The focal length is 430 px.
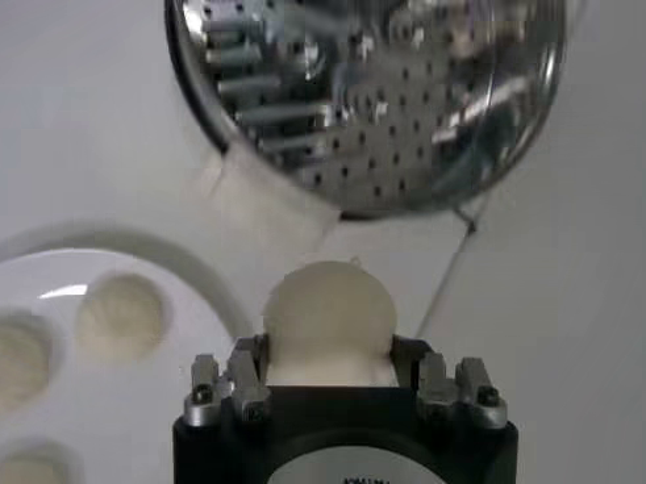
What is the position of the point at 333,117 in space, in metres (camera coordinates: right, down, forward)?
(0.008, -0.101, 0.352)

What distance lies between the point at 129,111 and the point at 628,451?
873 mm

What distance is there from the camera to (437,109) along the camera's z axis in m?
0.385

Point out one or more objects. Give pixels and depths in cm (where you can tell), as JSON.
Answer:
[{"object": "plate", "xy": [55, 265], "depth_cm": 38.8}, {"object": "bun", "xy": [326, 320]}]

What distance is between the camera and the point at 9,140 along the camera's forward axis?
15.49 inches

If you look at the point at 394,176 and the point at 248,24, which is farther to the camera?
the point at 394,176

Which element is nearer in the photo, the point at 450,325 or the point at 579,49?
the point at 450,325

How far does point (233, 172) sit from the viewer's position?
0.275 metres

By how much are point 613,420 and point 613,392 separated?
4.4 cm

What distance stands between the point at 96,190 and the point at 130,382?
197mm

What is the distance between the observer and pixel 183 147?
45.0 cm

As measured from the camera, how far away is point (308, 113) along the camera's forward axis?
344 millimetres

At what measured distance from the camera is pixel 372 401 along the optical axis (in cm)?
15.7

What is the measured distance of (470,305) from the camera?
0.582 meters

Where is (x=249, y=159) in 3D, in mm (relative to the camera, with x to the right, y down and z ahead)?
(-47, -52, 273)

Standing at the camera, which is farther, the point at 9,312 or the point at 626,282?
the point at 626,282

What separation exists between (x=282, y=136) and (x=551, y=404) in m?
0.574

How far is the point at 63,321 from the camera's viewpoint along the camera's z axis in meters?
0.406
